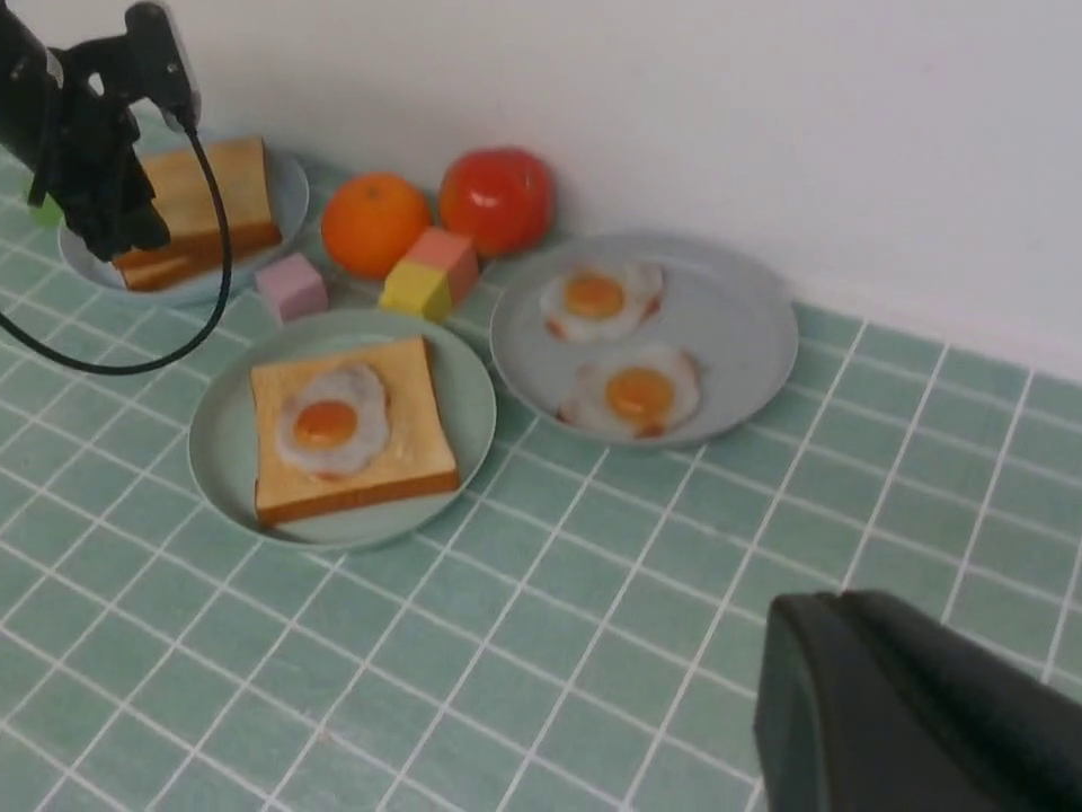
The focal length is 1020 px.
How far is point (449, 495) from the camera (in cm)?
58.4
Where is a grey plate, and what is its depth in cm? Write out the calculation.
Location: (728, 317)
Edge pixels: (490, 340), (797, 340)
Span in the image = 797 - 490 = 307 px
Physical span ~ 18.6 cm
Distance = focal length * physical span / span in the image = 1020 * 18.6 / 307 = 61.8 cm
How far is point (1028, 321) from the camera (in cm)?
59.4
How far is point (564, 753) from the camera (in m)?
0.485
